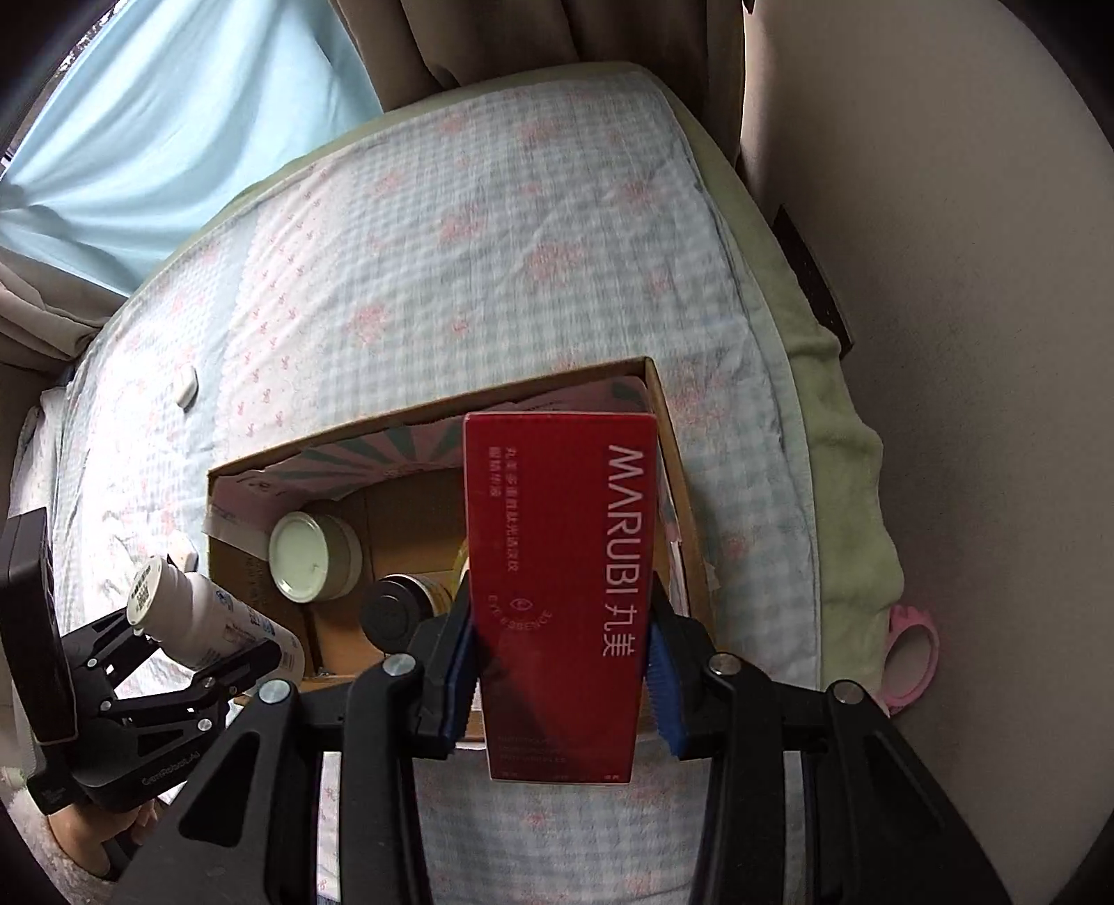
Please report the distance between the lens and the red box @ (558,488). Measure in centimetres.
8.9 centimetres
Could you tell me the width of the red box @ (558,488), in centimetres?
3.9 centimetres
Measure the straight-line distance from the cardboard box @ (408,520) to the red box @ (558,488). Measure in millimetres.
245 millimetres
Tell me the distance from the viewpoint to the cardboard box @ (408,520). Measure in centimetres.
30.5 centimetres
